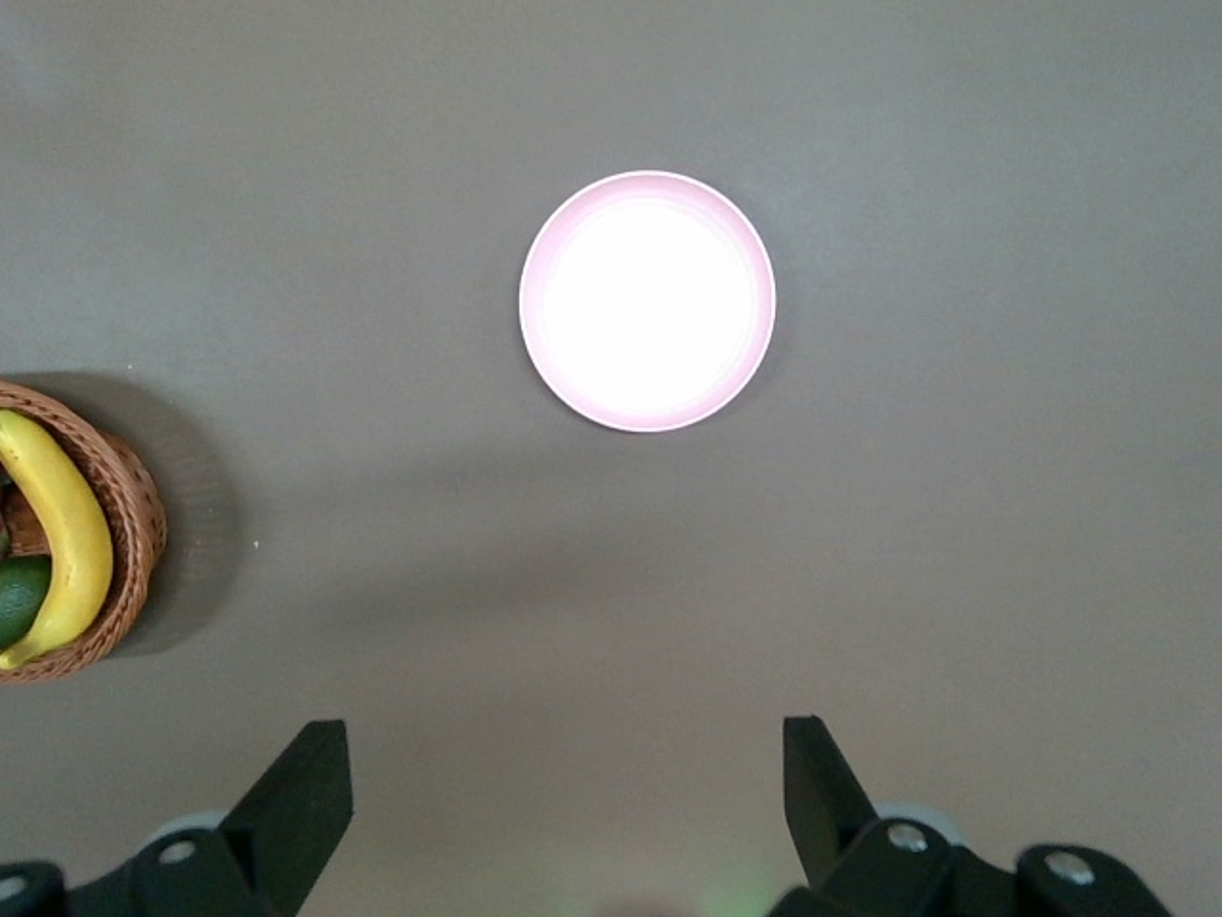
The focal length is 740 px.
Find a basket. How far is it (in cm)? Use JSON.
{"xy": [125, 488], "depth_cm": 55.5}
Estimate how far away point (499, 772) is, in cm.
66.7
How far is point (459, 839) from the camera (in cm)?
68.1
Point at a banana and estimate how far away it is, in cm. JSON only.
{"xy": [62, 497], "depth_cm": 57.3}
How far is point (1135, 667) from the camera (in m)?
0.632
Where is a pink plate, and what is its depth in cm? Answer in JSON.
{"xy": [646, 304], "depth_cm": 58.3}
